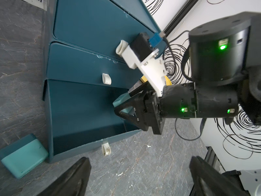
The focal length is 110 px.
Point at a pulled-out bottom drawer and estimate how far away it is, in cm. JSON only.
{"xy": [86, 118], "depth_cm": 26.9}
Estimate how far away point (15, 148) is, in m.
0.159
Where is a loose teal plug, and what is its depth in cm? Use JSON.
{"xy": [22, 155], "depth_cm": 16.1}
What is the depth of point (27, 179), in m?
0.169
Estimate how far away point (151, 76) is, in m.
0.176
